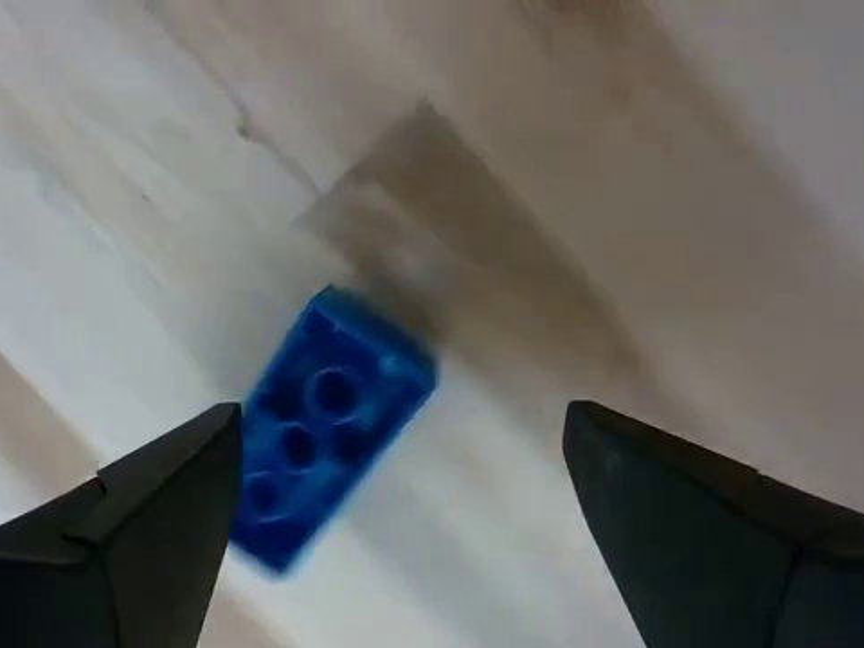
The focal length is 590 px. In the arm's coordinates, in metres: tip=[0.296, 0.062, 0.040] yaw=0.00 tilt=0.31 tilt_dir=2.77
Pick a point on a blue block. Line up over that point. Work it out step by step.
Blue block: at (321, 423)
Where the gripper would land: (418, 403)
Gap right in the picture: about -0.021 m
Gap up in the picture: about -0.005 m
Picture right, in the arm's axes = (cos(yaw), sin(yaw)) = (cos(0.00), sin(0.00)) = (1.000, 0.000)
Picture up, in the arm's axes = (-sin(yaw), cos(yaw)) = (0.000, 1.000)
Move = gap right * picture right + gap up * picture up = -0.021 * (1.000, 0.000) + (-0.005) * (0.000, 1.000) = (-0.021, -0.005) m
Target = tip + move = (0.296, 0.062) + (-0.021, -0.005) = (0.275, 0.057) m
Length of the move = sqrt((-0.021)^2 + (-0.005)^2) = 0.022 m
Already lined up (within 0.02 m)? 0.022 >= 0.02, so no
